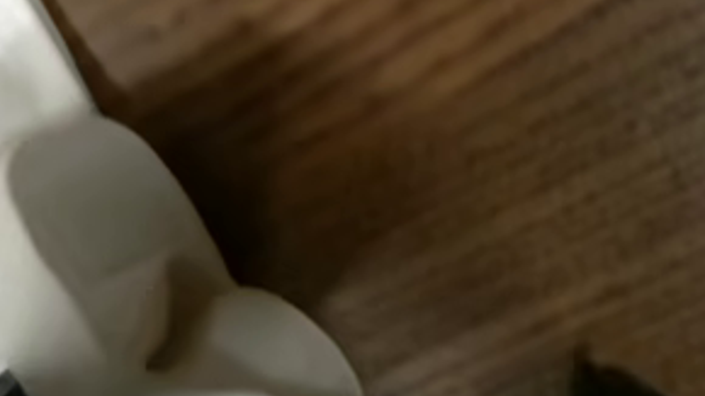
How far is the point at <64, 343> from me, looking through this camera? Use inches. It's roughly 3 inches from the lens.
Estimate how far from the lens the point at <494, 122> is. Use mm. Roughly 93 millimeters from the viewpoint.
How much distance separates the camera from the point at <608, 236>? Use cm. 10 centimeters from the camera.
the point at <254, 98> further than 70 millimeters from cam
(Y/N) Y
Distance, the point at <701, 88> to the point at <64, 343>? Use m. I'd say 0.07 meters.
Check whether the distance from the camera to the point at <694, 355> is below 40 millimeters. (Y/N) N
